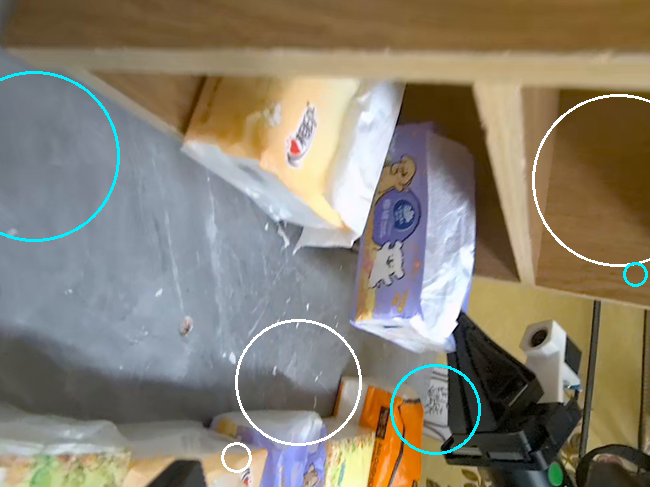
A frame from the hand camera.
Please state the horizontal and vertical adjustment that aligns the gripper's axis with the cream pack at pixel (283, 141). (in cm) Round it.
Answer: 5 centimeters to the left and 3 centimeters up, then it's aligned.
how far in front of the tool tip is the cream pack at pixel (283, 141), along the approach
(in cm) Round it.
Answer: Close to 13 centimeters.
